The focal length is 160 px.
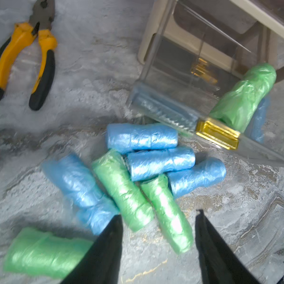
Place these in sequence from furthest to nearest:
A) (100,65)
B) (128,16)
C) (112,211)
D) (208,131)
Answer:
(128,16) → (100,65) → (112,211) → (208,131)

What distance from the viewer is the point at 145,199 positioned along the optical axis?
8.87 inches

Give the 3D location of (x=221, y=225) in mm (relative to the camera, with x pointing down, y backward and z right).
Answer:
(138, -274, 143)

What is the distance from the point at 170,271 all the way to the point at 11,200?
0.234 m

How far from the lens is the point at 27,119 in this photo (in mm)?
229

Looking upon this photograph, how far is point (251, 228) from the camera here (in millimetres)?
287

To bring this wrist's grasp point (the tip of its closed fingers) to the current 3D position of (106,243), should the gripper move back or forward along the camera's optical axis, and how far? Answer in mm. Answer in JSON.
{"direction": "back", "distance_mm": 20}

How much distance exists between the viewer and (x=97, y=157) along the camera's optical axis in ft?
0.795

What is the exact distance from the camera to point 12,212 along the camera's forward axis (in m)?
0.215

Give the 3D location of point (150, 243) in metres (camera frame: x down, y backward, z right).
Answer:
(0.142, -0.244, 0.015)

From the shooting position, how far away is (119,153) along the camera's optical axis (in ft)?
0.724

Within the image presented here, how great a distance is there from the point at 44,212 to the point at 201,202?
232 millimetres

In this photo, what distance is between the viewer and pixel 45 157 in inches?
8.99

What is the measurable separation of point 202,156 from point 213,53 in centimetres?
15.9

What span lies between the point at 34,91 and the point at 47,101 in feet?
0.067

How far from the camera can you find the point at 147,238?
244 millimetres

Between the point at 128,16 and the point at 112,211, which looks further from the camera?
the point at 128,16

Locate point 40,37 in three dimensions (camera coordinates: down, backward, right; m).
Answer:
(-0.131, -0.224, -0.135)

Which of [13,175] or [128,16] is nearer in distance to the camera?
[13,175]

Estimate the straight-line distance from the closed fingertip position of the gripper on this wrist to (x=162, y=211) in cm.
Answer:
13.4

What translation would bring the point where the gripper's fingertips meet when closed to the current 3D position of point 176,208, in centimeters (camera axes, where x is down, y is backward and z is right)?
(4.2, -12.8, 3.8)

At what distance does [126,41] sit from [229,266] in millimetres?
305

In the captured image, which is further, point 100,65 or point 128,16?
point 128,16

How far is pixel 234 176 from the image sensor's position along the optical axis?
293 millimetres

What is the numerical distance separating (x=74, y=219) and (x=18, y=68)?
8.11 inches

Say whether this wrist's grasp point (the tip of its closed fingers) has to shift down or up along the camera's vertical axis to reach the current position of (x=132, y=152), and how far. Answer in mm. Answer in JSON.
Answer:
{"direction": "up", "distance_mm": 33}

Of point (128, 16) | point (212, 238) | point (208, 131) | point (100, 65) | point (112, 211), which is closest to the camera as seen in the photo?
point (212, 238)
